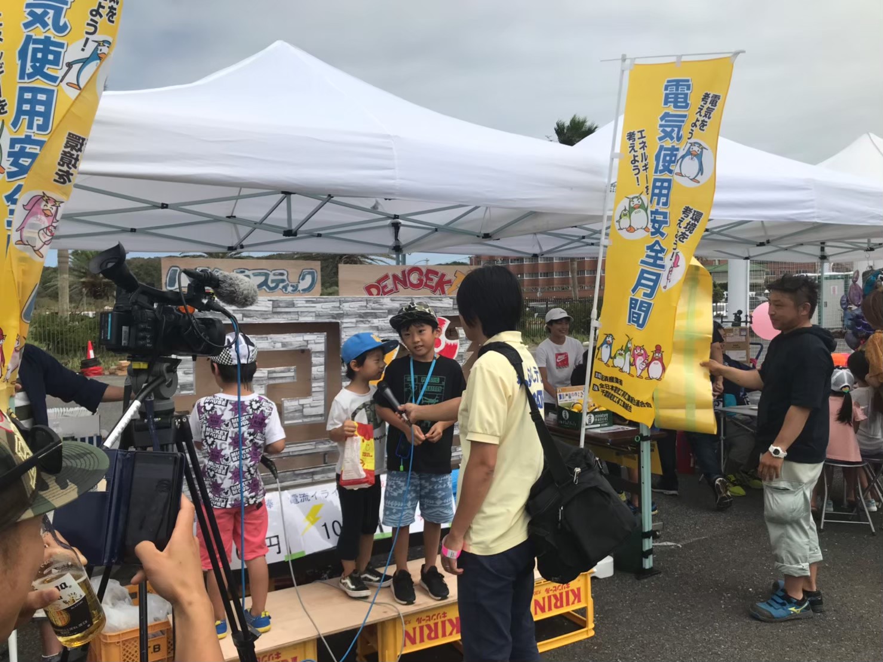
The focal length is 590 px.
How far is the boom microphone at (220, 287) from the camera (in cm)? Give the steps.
Edge pixels: (182, 271), (257, 292)
Real span across the line of sight ≈ 24.6 cm
Span in pixels = √((257 - 182)² + (292 - 271)²) = 78 px
Depth = focal length · real span / span in pixels = 590 · 24.6 / 78 = 186.1 cm
